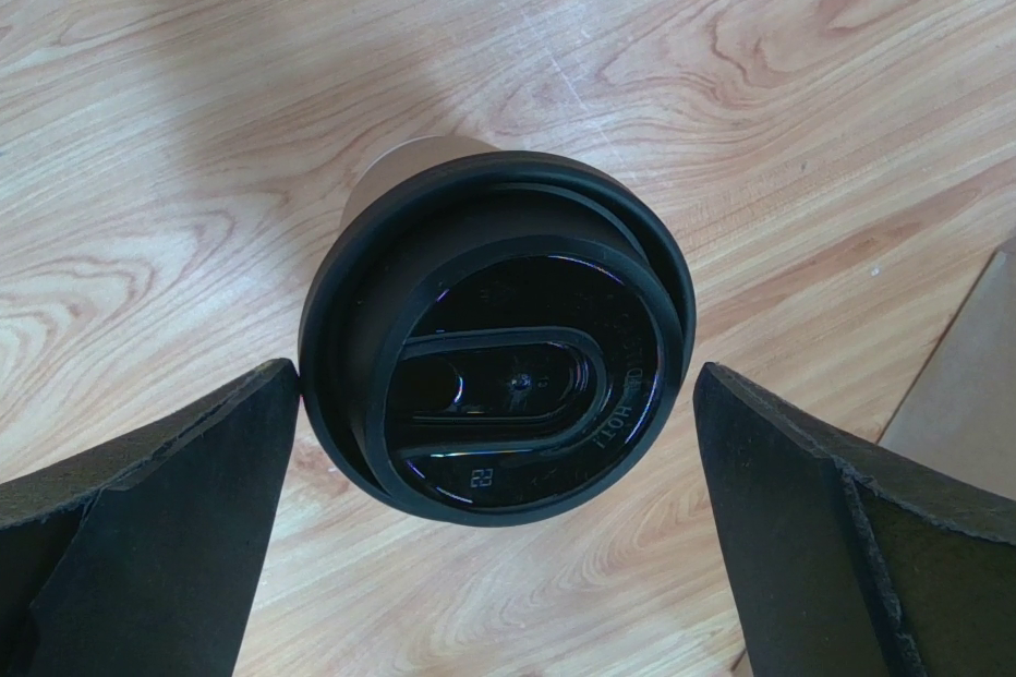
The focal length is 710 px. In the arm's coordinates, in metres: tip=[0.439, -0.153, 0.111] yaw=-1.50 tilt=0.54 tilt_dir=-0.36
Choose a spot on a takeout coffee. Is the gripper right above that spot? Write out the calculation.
Takeout coffee: pixel (496, 335)
Going straight down, the gripper lands at: (496, 381)
Error right in the image ≈ -0.005 m
Error up in the image ≈ 0.019 m
Image right, in the arm's axes = (cos(yaw), sin(yaw)) = (cos(-1.50), sin(-1.50)) = (0.071, -0.997)
Image up, in the arm's axes = (-sin(yaw), cos(yaw)) = (0.997, 0.071)
Move = error right · image right + error up · image up = -0.005 · (0.071, -0.997) + 0.019 · (0.997, 0.071) = (0.019, 0.006) m
Target = tip + move = (0.439, -0.153) + (0.019, 0.006) = (0.458, -0.147) m
Distance to move = √(0.019² + 0.006²) = 0.01992 m
Lined up (within 0.02 m)? 0.01992 < 0.02, so yes
